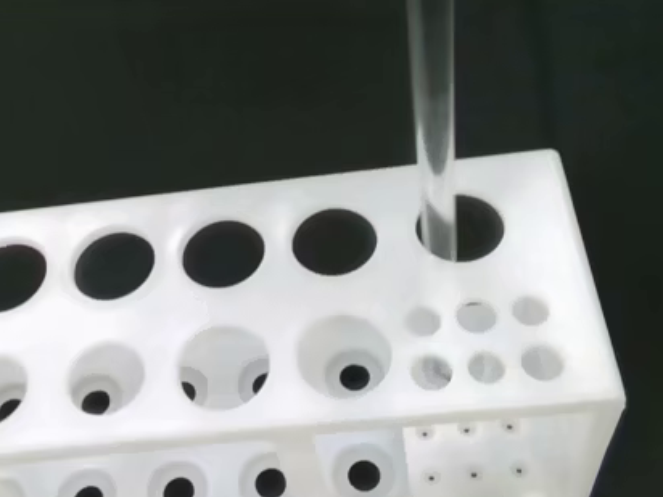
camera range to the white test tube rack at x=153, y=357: 239 mm
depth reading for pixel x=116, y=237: 266 mm
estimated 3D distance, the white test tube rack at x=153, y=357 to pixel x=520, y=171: 106 mm
